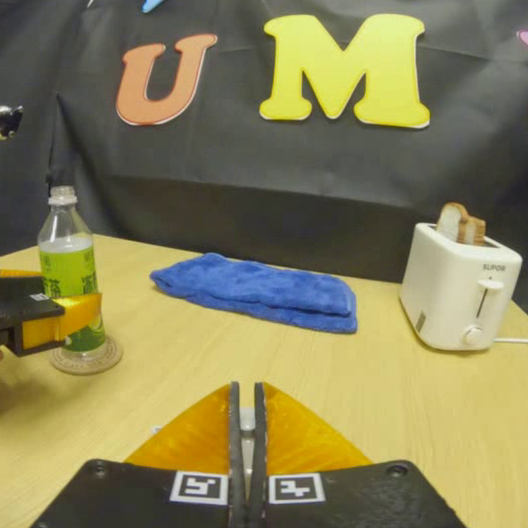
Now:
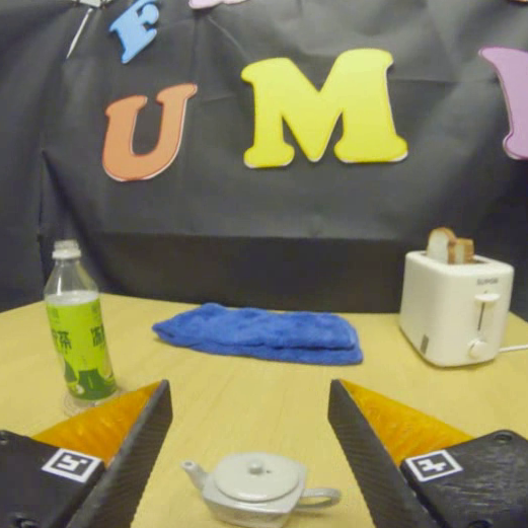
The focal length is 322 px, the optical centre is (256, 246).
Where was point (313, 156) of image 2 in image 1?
[331, 113]
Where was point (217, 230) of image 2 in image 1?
[226, 181]
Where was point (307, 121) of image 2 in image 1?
[328, 78]
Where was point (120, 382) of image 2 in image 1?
[109, 332]
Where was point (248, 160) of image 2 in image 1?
[264, 112]
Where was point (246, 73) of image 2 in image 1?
[269, 27]
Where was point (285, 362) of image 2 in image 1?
[278, 323]
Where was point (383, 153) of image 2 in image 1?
[404, 118]
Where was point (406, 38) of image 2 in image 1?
[441, 9]
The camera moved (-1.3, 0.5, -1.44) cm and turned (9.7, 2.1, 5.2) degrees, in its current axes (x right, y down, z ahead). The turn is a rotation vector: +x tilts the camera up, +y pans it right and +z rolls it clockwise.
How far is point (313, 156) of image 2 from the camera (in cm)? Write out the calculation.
Match in image 1: (331, 113)
Lens distortion: too large to triangulate
Depth ≈ 66.4 cm
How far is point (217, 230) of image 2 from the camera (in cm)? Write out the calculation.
Match in image 1: (226, 181)
Lens distortion: too large to triangulate
Depth ≈ 73.9 cm
